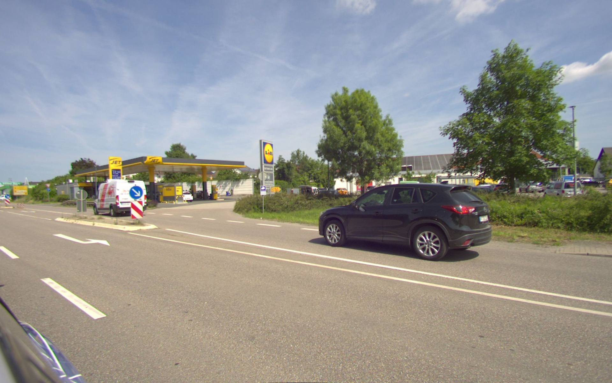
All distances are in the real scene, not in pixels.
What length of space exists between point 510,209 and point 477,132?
1395 cm

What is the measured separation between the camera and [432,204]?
270 inches

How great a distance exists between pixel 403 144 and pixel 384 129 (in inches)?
65.9

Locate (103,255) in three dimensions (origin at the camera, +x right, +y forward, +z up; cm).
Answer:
(-496, 798, -159)

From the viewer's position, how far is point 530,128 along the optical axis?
17.8 m

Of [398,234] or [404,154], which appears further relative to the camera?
[404,154]

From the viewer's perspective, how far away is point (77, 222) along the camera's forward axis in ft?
56.3

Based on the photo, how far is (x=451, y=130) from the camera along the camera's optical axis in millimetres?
21152

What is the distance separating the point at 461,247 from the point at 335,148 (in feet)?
46.0

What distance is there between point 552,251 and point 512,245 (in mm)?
2624

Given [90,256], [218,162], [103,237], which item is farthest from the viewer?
[218,162]

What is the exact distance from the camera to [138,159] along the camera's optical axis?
40.6m

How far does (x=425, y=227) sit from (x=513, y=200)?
1.68 m

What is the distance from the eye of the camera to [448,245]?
6.57m

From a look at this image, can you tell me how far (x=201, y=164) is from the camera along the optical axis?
45910mm

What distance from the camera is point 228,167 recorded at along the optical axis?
49.7 meters

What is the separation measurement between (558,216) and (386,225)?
9.04m

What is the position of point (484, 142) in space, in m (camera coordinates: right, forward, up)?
(10.51, 18.19, 2.65)

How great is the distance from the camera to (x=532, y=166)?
1716 cm

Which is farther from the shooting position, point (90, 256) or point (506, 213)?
point (90, 256)

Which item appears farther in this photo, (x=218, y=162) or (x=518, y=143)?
(x=218, y=162)

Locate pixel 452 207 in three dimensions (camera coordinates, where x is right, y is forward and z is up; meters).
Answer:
(3.07, 6.44, -0.33)

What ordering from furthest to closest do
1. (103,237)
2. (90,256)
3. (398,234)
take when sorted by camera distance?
(103,237) → (90,256) → (398,234)
